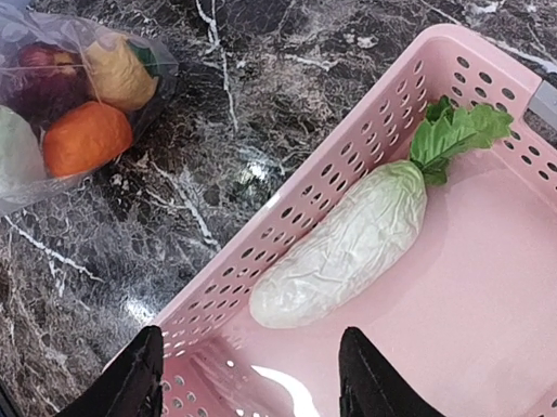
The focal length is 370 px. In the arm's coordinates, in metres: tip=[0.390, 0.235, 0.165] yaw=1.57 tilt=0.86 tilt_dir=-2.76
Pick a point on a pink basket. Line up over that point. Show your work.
Pink basket: at (520, 330)
Going straight down, the gripper lands at: (332, 312)
Error right in the image ≈ 0.115 m
Error up in the image ≈ -0.026 m
Image right, in the arm's axes = (cos(yaw), sin(yaw)) = (cos(1.57), sin(1.57)) = (0.001, 1.000)
Image up, in the arm's axes = (-sin(yaw), cos(yaw)) = (-1.000, 0.001)
Move = error right · image right + error up · image up = 0.115 · (0.001, 1.000) + (-0.026) · (-1.000, 0.001) = (0.026, 0.115) m
New position = tip + move = (0.390, 0.235) + (0.026, 0.115) = (0.416, 0.350) m
Distance to move = √(0.026² + 0.115²) = 0.118 m
Lined up already (within 0.02 m)? 0.118 ≥ 0.02, so no
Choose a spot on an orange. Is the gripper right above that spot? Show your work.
Orange: at (86, 138)
Going straight down, the gripper lands at: (332, 312)
Error right in the image ≈ -0.179 m
Error up in the image ≈ 0.124 m
Image right, in the arm's axes = (cos(yaw), sin(yaw)) = (cos(1.57), sin(1.57)) = (0.001, 1.000)
Image up, in the arm's axes = (-sin(yaw), cos(yaw)) = (-1.000, 0.001)
Move = error right · image right + error up · image up = -0.179 · (0.001, 1.000) + 0.124 · (-1.000, 0.001) = (-0.124, -0.179) m
New position = tip + move = (0.390, 0.235) + (-0.124, -0.179) = (0.266, 0.056) m
Distance to move = √((-0.124)² + (-0.179)²) = 0.218 m
Lined up (within 0.02 m)? 0.218 ≥ 0.02, so no
